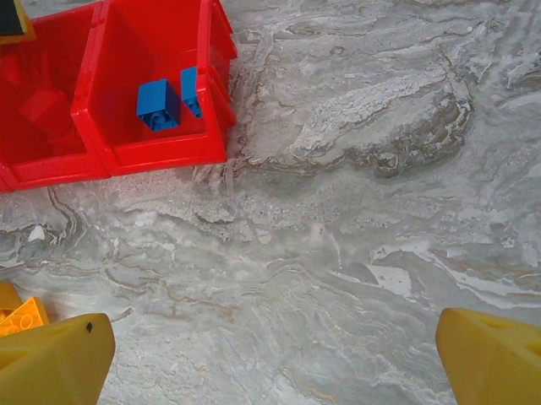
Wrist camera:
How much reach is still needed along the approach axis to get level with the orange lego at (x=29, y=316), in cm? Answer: 15.7 centimetres
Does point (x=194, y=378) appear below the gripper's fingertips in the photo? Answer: Yes
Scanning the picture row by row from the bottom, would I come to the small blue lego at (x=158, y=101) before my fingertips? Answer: No
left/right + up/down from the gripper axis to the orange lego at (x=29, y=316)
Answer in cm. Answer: Left 22.2 centimetres, then down 14.9 centimetres
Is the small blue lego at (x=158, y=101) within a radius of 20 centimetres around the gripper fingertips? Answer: No
